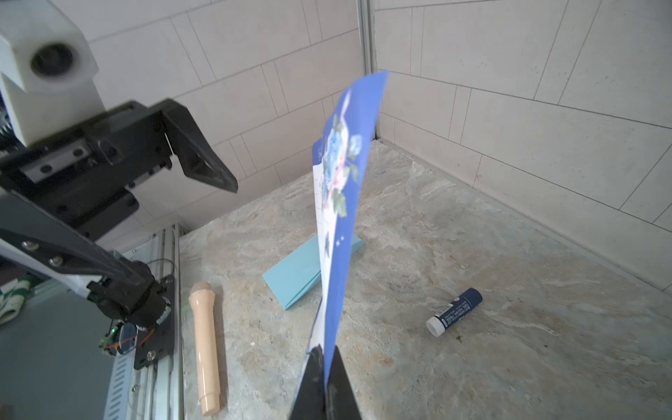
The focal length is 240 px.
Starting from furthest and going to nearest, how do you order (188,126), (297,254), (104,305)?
(297,254)
(104,305)
(188,126)

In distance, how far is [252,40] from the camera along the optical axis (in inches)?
23.56

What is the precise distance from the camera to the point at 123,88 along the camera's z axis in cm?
54.3

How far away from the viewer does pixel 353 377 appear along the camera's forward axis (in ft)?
1.191

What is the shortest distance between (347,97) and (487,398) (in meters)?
0.406

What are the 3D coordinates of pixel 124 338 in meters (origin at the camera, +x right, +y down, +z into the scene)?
(-0.404, 0.213, 0.477)

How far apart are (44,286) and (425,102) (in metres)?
1.133

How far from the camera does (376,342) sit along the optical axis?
390 millimetres

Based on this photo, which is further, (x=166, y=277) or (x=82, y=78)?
(x=166, y=277)

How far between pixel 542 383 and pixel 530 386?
0.66 inches

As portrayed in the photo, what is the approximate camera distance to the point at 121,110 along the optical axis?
19.1 centimetres

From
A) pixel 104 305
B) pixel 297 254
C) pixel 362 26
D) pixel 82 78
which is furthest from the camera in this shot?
pixel 362 26

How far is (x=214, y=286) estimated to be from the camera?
1.796 feet

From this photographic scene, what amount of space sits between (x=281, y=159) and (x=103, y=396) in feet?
2.201

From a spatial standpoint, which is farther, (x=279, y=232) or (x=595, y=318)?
(x=279, y=232)

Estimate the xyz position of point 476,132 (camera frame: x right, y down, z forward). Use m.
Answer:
(0.346, -0.198, 0.533)

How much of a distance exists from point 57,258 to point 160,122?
119mm

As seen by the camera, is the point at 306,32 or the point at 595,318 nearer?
the point at 595,318

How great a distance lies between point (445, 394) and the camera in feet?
1.067

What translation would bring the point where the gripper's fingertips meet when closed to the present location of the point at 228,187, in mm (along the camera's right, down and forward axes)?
(-85, -83, 119)

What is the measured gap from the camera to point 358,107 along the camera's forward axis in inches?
2.80

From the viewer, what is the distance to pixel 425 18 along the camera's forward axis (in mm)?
524

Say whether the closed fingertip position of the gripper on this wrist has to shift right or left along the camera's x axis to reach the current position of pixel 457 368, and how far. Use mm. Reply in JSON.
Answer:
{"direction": "right", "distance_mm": 197}

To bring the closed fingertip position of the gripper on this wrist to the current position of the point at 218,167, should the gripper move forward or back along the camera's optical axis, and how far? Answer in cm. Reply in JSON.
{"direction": "forward", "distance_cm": 10.6}

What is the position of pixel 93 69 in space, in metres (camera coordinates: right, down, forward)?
(-0.136, -0.088, 0.140)

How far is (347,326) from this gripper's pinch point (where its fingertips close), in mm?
345

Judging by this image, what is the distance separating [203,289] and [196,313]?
45mm
